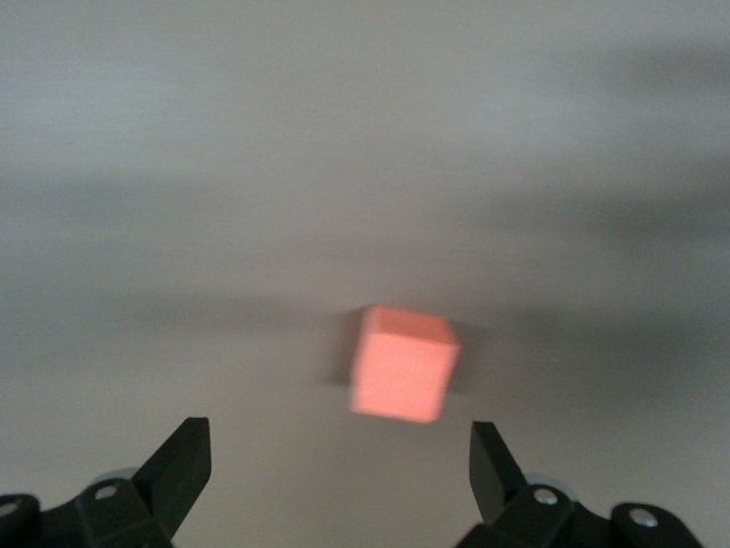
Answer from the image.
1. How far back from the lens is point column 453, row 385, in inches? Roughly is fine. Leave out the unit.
15
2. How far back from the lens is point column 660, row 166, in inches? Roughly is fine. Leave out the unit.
13
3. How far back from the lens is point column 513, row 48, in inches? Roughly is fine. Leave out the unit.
12
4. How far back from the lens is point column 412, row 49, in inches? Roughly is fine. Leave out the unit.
12
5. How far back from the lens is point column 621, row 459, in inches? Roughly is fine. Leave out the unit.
16
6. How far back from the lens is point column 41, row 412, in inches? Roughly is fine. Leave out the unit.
15
